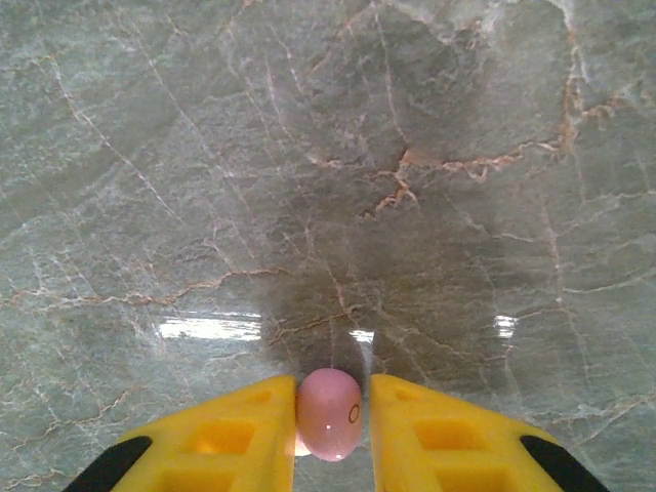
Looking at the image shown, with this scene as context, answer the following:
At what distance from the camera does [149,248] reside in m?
0.09

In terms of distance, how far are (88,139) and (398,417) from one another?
3.33 inches

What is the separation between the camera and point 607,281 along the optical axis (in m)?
0.08

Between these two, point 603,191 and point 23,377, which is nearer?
point 603,191

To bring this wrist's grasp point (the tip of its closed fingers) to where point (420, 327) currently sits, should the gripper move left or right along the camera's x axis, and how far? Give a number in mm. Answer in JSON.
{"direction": "right", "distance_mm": 20}

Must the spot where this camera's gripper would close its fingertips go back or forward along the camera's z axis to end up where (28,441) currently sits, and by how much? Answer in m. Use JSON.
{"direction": "forward", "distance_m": 0.030}

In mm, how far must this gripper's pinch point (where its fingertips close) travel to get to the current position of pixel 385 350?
16

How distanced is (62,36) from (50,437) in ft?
0.37

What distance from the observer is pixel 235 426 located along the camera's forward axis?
7.0cm

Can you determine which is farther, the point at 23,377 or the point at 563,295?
the point at 23,377

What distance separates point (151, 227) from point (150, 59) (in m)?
0.04

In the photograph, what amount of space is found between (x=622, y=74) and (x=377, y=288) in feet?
0.20

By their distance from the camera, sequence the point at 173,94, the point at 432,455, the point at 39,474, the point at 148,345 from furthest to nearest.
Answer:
the point at 39,474 > the point at 148,345 > the point at 173,94 > the point at 432,455

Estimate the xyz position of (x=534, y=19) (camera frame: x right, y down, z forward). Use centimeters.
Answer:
(3.4, -3.8, 6.7)

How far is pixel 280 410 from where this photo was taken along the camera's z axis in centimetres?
7.3

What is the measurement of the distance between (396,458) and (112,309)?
0.08 meters

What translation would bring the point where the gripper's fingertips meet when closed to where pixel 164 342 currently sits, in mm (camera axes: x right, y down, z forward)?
(-43, -9, 9)

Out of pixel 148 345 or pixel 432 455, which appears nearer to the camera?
pixel 432 455

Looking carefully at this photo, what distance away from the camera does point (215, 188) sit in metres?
0.09

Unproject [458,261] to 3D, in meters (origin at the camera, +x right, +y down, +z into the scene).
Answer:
(0.027, 0.004, 0.084)

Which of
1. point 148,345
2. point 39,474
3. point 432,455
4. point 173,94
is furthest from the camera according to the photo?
point 39,474

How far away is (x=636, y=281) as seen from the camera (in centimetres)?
8.1

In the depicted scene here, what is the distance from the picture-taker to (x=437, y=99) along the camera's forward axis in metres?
0.07

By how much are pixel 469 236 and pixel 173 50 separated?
0.227ft

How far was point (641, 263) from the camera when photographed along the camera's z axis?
7.9cm

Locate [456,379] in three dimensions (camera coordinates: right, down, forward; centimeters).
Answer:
(3.0, 3.3, 9.5)

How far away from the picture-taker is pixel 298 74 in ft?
0.25
